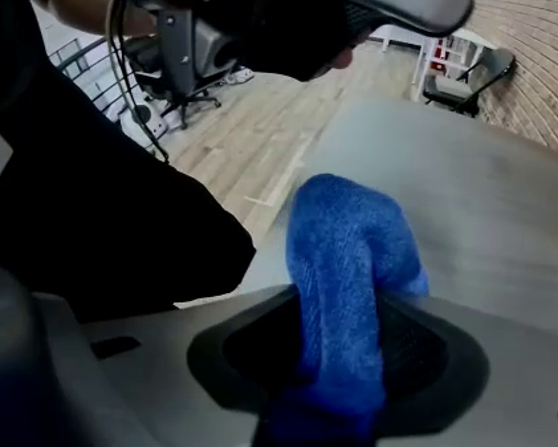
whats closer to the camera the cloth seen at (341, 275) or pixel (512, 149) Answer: Looks like the cloth seen at (341, 275).
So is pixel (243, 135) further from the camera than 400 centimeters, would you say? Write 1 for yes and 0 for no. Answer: 0
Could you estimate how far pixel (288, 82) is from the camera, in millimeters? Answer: I'd estimate 1899 millimeters.
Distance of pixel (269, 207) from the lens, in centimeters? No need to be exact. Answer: I'd say 120 centimeters.
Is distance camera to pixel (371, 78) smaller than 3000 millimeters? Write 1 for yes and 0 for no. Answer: 1
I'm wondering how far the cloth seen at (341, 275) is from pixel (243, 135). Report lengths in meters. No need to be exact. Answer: That's roughly 1.67 meters.
